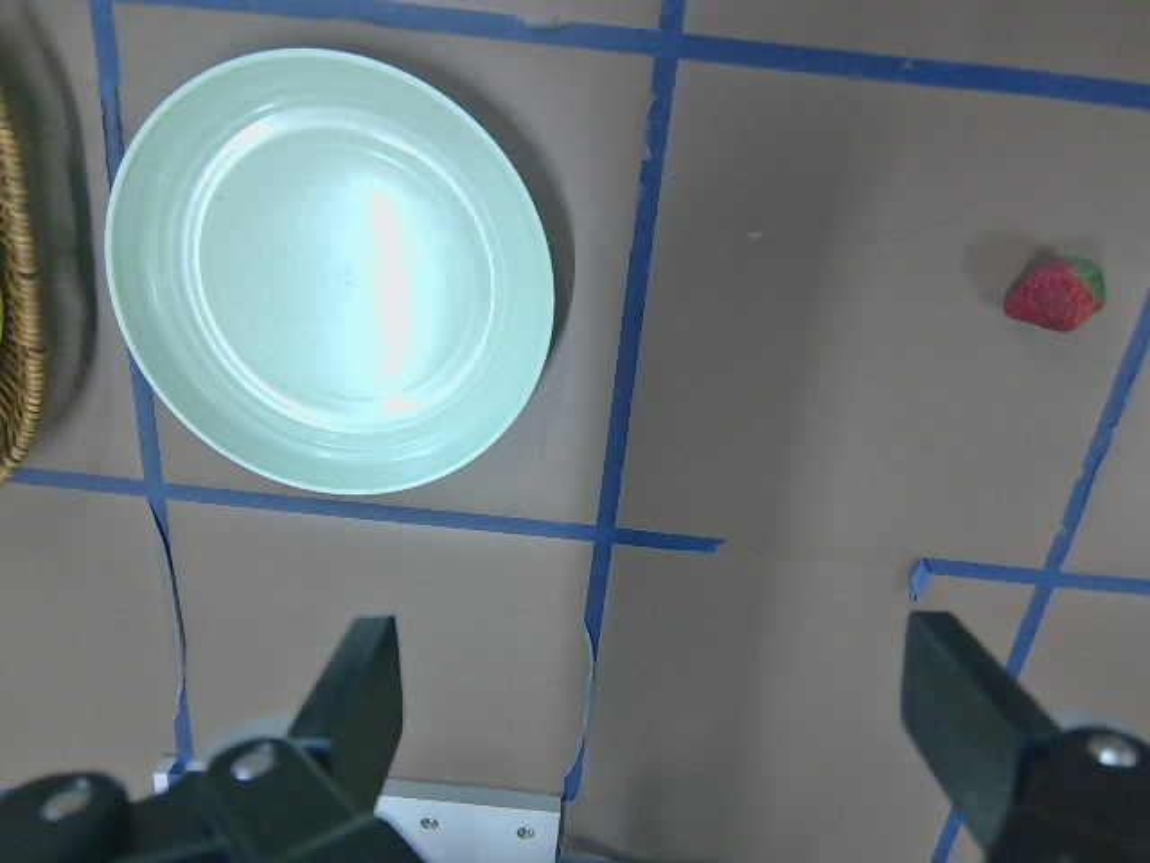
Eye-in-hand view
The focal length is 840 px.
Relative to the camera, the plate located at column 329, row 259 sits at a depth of 38.0 centimeters.
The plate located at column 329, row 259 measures 19.5 centimeters across.
